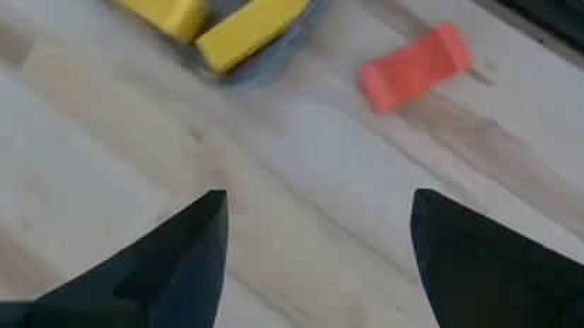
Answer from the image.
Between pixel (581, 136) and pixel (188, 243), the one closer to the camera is pixel (188, 243).
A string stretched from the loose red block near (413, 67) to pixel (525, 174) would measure 97 mm.
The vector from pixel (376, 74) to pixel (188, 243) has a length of 221 mm.
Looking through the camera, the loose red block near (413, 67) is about 273 mm away.
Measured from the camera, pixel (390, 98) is 277 mm away.
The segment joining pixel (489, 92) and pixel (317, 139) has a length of 112 mm.
